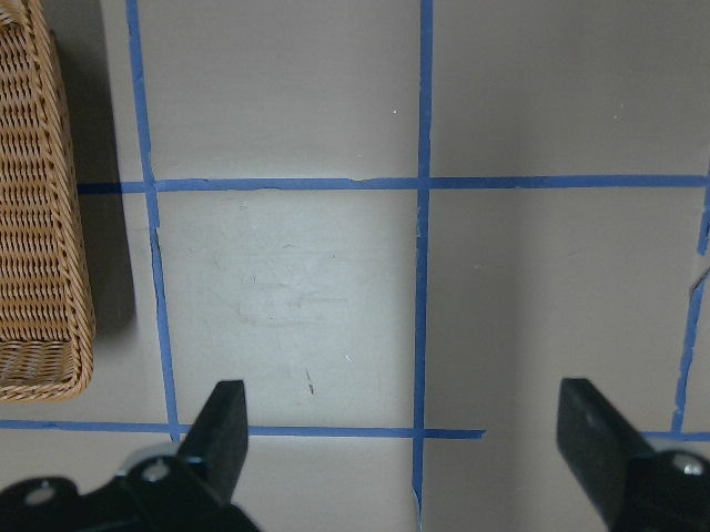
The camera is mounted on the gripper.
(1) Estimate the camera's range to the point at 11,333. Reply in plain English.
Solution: The z-distance from the camera to the point at 11,333 is 467 millimeters.
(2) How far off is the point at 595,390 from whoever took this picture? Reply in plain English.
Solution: The image puts the point at 595,390 at a depth of 133 millimeters.
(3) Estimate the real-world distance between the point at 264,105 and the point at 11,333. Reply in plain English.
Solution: The segment joining the point at 264,105 and the point at 11,333 has a length of 308 millimeters.
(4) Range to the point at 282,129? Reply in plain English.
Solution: Measured from the camera, the point at 282,129 is 432 millimeters away.
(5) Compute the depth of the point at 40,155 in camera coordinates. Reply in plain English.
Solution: The estimated depth of the point at 40,155 from the camera is 433 millimeters.
